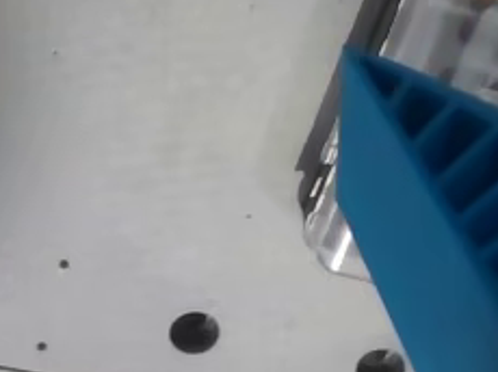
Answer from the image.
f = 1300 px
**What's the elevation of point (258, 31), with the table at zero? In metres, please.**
It's 0.00 meters up.

